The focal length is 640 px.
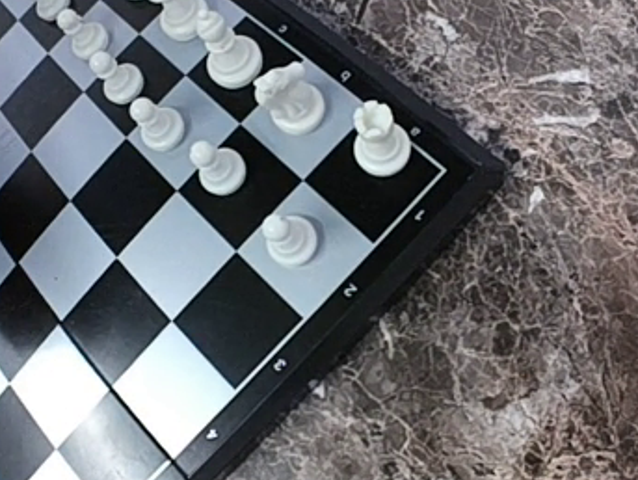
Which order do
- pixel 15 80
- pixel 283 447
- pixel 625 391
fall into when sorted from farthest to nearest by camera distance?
1. pixel 15 80
2. pixel 283 447
3. pixel 625 391

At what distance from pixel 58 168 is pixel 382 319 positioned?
5.26 inches

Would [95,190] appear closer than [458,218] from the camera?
No

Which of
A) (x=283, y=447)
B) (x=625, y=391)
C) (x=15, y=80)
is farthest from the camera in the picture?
(x=15, y=80)

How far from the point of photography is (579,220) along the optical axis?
0.200 m

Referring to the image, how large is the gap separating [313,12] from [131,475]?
0.184 m

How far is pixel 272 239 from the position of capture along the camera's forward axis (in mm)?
199

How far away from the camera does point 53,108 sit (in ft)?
0.779

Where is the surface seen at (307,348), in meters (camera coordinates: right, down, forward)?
(-0.003, 0.033, 0.195)

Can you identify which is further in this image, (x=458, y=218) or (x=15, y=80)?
(x=15, y=80)

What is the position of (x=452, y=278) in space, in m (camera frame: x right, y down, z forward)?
(0.044, 0.013, 0.206)

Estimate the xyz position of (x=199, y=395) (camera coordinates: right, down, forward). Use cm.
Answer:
(-3.8, 5.0, 19.8)

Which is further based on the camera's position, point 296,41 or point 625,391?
point 296,41

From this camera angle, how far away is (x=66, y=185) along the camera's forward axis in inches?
8.94

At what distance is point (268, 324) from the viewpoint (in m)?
0.199

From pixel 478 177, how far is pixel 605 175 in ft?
0.157

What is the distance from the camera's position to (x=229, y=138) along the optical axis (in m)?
0.216

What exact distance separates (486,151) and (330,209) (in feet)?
0.175

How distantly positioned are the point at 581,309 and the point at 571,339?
0.010 meters

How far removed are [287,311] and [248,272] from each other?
1.8 cm

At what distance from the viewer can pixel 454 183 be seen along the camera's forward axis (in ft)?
0.644

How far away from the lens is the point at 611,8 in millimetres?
214

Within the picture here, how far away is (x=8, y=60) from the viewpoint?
251 mm
